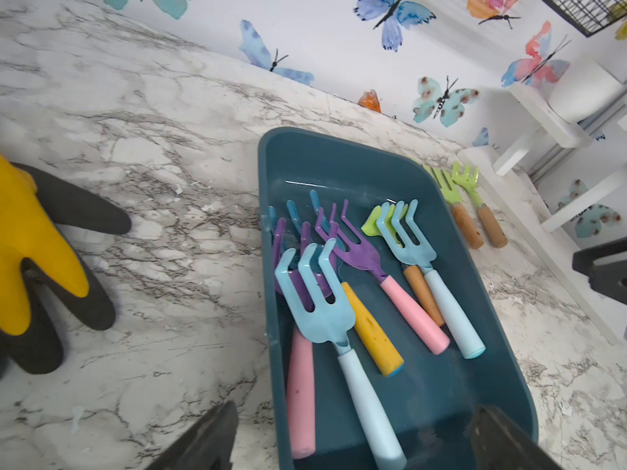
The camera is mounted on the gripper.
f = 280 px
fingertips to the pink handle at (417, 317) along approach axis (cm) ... 20.1
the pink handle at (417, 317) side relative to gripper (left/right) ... right
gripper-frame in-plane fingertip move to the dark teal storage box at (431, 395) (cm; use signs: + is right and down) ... (8.5, 17.6)
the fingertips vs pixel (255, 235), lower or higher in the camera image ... lower
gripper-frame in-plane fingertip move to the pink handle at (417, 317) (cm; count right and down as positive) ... (7.5, 11.9)
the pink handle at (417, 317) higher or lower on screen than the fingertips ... higher
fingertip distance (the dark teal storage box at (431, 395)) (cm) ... 24.5
